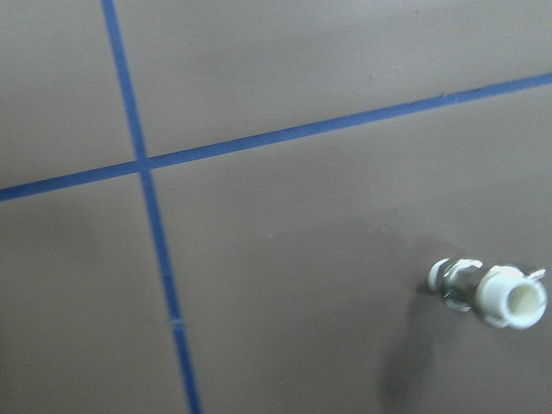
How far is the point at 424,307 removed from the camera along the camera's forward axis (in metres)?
0.352

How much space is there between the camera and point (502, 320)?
26.2cm

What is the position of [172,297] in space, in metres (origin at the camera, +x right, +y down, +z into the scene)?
(-0.087, 0.074, 0.333)

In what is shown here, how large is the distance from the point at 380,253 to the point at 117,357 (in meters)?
0.237

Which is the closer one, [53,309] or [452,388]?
[53,309]

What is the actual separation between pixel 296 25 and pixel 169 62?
11.2 centimetres

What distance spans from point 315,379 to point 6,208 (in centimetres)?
29.1

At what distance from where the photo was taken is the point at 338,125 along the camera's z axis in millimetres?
347

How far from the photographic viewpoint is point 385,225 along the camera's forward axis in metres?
0.349

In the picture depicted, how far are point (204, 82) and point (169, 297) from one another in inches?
7.18

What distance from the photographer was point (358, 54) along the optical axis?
34.8 cm

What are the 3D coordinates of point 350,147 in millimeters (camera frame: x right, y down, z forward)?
(64, -53, 347)

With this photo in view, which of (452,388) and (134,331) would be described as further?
(452,388)

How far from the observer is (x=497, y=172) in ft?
1.176

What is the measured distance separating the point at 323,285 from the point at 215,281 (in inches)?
3.64

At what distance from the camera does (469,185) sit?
0.356 m

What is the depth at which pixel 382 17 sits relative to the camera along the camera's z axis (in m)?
0.350

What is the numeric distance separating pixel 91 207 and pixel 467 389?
0.360 m

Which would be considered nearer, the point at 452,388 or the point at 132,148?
the point at 132,148

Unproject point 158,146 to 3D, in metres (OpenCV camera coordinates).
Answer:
(-0.098, -0.052, 0.333)

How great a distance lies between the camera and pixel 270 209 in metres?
0.341
